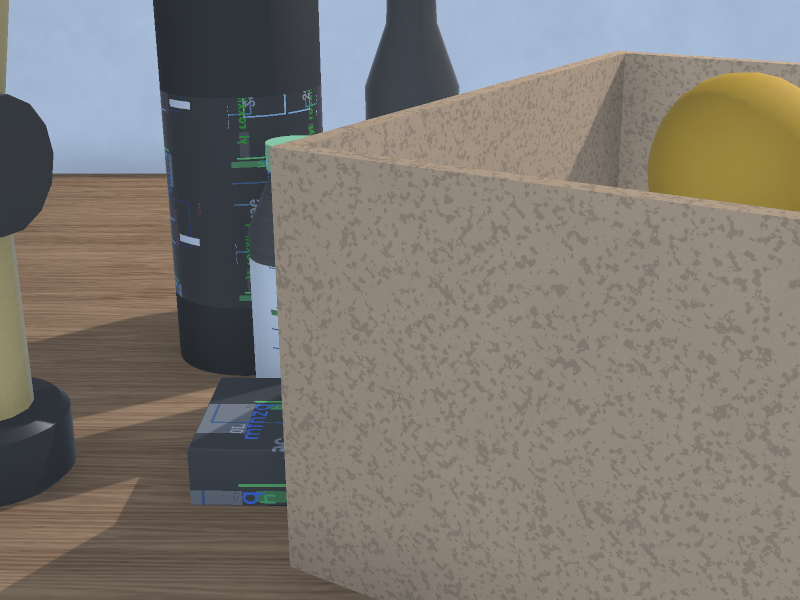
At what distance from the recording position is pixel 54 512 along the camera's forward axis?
0.51 m

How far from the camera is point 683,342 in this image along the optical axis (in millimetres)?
340

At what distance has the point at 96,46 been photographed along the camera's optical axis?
1098mm

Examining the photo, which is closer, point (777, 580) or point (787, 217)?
point (787, 217)

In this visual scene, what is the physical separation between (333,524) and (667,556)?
13.5 centimetres

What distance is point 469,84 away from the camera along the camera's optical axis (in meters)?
1.10

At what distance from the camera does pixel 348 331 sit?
41.1cm

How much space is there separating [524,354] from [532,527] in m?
0.06

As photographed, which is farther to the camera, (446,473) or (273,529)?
(273,529)

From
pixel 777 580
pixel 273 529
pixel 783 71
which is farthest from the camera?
pixel 783 71

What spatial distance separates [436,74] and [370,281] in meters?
0.34

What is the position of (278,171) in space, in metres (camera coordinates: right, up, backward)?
(-0.043, 0.045, -0.408)

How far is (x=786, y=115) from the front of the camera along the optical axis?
1.581ft

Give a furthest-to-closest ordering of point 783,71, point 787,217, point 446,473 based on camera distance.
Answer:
point 783,71 > point 446,473 > point 787,217

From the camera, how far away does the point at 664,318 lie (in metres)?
0.34

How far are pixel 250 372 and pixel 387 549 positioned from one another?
0.24m

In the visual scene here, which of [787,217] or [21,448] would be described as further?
[21,448]

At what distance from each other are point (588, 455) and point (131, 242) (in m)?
0.60

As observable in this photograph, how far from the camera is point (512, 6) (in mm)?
1070

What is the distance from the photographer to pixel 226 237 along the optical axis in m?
0.62

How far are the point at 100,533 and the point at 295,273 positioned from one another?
15.7cm

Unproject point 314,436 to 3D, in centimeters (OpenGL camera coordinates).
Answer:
(-3.2, -5.1, -43.5)

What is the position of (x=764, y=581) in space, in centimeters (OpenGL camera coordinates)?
(10.9, -8.4, -34.7)
